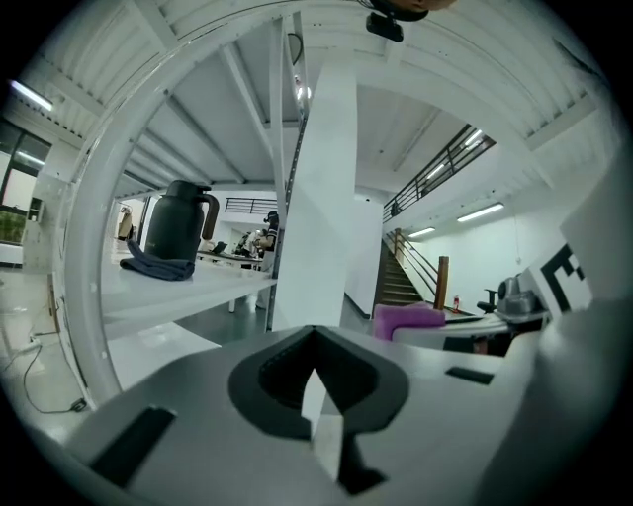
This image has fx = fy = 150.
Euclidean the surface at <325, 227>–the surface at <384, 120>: 352.0 cm
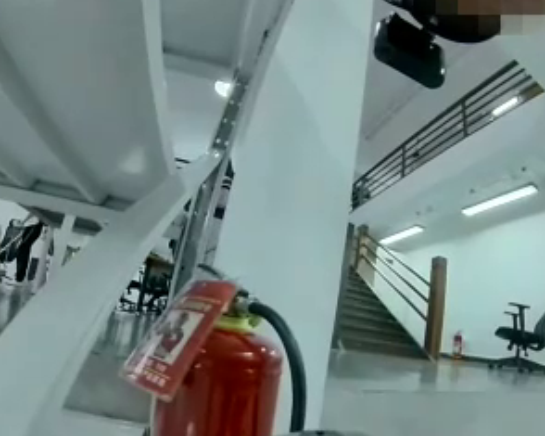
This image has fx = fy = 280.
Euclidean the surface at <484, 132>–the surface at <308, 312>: 369.2 cm
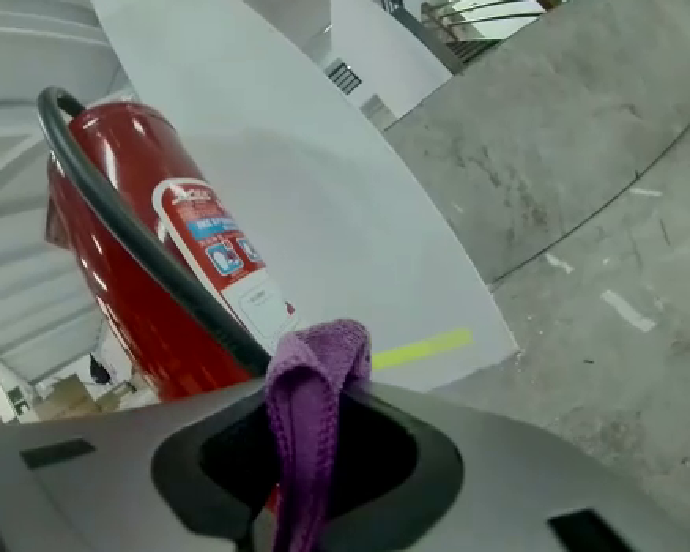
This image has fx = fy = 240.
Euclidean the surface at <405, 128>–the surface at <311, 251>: 24.0 cm
